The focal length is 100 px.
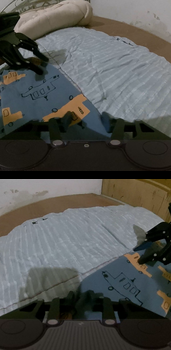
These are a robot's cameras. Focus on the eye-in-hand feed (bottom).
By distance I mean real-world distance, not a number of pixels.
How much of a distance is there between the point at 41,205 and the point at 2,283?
0.762 metres

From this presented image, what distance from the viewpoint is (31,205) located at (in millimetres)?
693

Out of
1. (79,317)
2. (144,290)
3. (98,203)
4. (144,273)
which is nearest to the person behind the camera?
(79,317)

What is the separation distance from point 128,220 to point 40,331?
1.449 feet

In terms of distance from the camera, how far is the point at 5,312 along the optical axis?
12.0 cm

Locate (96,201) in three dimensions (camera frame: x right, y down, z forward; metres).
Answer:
(0.111, -0.588, 0.764)

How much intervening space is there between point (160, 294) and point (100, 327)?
191 mm

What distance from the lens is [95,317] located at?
132 millimetres

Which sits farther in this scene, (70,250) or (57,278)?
(70,250)

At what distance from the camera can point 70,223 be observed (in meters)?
0.312

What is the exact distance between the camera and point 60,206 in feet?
2.057

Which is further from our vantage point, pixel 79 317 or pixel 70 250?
pixel 70 250

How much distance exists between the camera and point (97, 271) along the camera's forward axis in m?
0.195

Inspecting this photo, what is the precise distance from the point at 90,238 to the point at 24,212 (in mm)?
687

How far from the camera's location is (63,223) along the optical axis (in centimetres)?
31.3

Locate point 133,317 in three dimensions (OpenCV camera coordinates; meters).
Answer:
(0.037, 0.040, 0.060)

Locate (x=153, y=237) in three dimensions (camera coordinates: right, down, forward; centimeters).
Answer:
(19.3, -8.0, 22.2)

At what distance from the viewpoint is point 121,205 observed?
1.920 feet

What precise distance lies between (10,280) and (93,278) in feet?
0.589

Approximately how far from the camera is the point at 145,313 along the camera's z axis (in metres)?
0.061

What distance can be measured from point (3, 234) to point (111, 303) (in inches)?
24.19

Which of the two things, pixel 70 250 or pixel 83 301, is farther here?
pixel 70 250

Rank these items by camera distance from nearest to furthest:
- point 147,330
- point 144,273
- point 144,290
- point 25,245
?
1. point 147,330
2. point 144,290
3. point 144,273
4. point 25,245
